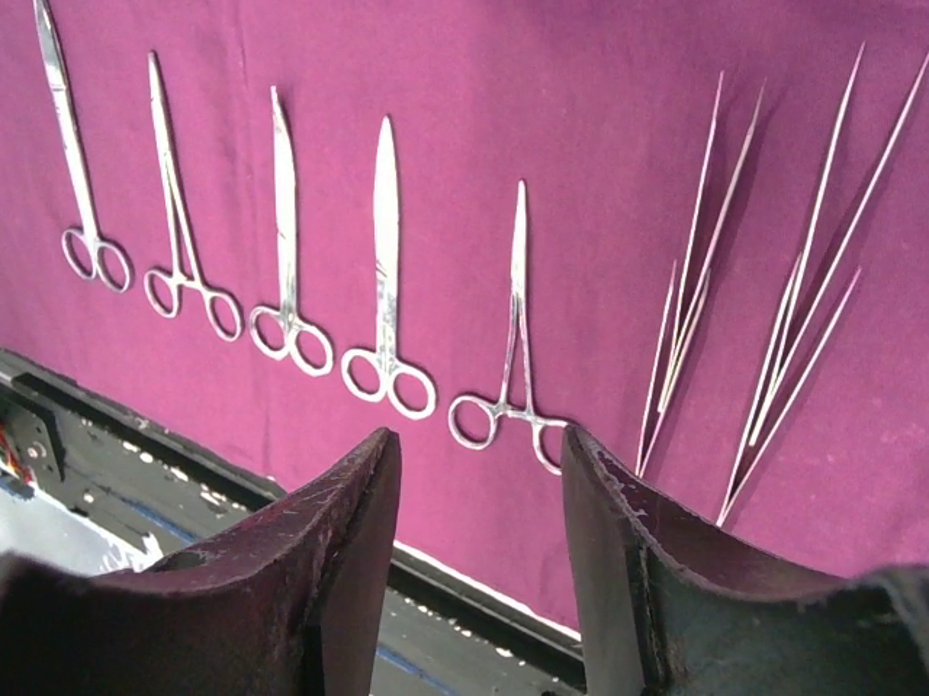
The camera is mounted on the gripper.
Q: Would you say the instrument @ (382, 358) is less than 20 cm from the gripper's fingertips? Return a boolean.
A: True
